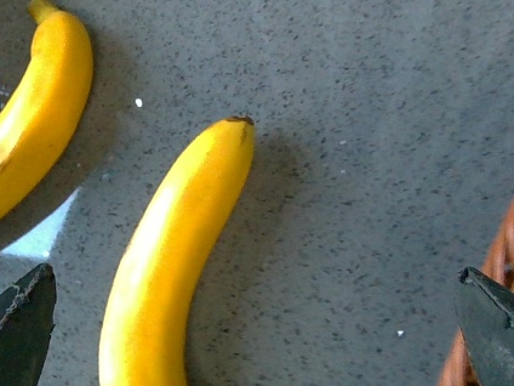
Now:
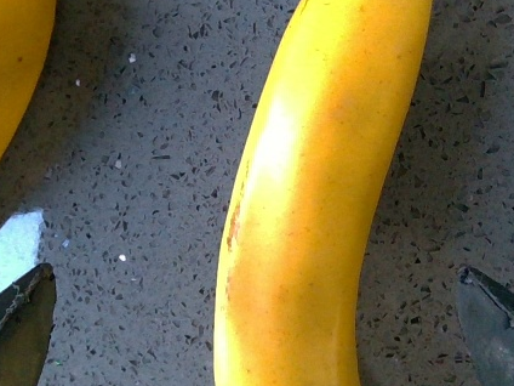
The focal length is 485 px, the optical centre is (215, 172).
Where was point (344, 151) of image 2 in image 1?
[186, 216]
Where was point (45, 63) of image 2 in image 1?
[64, 151]
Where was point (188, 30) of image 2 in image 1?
[143, 149]
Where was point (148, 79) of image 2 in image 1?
[116, 170]
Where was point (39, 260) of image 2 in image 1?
[27, 261]
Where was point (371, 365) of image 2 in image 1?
[197, 354]
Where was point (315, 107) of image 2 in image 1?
[178, 194]
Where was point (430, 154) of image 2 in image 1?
[250, 237]
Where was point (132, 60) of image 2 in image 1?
[110, 158]
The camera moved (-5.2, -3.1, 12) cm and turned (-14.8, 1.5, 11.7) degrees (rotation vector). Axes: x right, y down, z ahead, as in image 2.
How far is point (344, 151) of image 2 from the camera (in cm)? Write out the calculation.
Same point in image 1: (186, 216)
Lens distortion: small
Corrected for the turn = (186, 216) rotated by (14.8, -1.5, -11.7) degrees = (170, 97)
Disparity in x = 170 − 344 = -174 px
Pixels from centre = 170 − 215 = -45 px
Depth = (focal length × move right − pixels from centre × move ahead) / disparity = (485 × (-5.2) − (-45) × 12) / (-174) = (-2522 − (-540)) / (-174) = -1982 / (-174) = 11.4 cm
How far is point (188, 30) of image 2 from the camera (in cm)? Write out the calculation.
Same point in image 1: (143, 149)
Lens distortion: small
Corrected for the turn = (143, 149) rotated by (14.8, -1.5, -11.7) degrees = (110, 37)
Disparity in x = 110 − 188 = -78 px
Pixels from centre = 110 − 215 = -105 px
Depth = (focal length × move right − pixels from centre × move ahead) / disparity = (485 × (-5.2) − (-105) × 12) / (-78) = (-2522 − (-1260)) / (-78) = -1262 / (-78) = 16.2 cm
